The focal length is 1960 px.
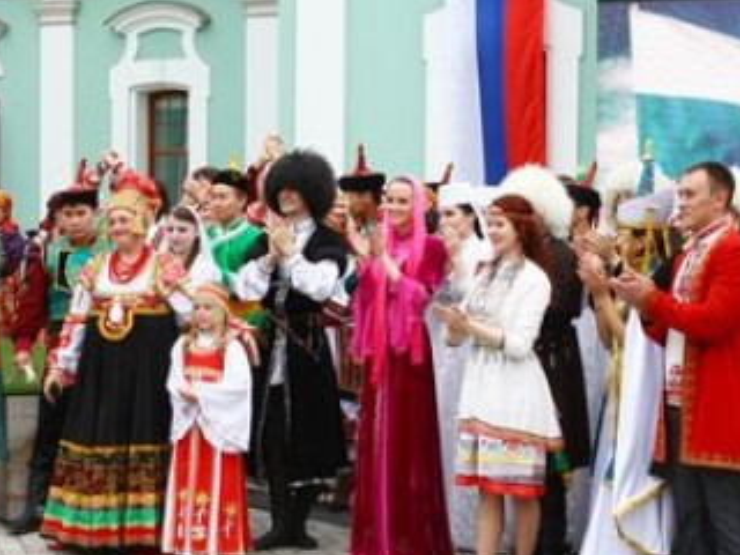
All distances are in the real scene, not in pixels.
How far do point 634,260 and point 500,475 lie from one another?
119 cm

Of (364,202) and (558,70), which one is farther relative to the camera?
(558,70)

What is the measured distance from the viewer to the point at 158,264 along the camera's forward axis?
29.8ft

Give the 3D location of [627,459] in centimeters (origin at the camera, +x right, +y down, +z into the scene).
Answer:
(105, 74, 799)

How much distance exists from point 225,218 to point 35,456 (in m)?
1.53

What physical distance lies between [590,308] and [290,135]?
874cm

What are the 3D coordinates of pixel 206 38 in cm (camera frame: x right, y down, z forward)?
(-180, -264, 2159)

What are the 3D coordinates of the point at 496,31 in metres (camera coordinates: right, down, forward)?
(1.06, -2.07, 16.54)

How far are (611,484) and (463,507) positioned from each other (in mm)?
1428

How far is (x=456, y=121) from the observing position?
16674mm

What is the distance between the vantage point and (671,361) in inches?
298

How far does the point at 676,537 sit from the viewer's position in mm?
7778

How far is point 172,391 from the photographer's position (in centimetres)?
893

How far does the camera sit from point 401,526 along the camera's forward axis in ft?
29.1

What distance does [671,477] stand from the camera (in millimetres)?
7723

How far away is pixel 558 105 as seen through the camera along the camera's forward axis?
16.6 meters

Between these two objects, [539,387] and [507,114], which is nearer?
[539,387]

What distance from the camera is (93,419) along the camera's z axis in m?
8.97

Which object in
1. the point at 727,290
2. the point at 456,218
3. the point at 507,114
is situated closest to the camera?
the point at 727,290

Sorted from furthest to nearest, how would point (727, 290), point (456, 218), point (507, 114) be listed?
point (507, 114) → point (456, 218) → point (727, 290)

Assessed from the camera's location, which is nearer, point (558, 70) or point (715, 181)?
point (715, 181)

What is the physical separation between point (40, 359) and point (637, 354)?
535 centimetres

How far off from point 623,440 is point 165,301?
231 centimetres
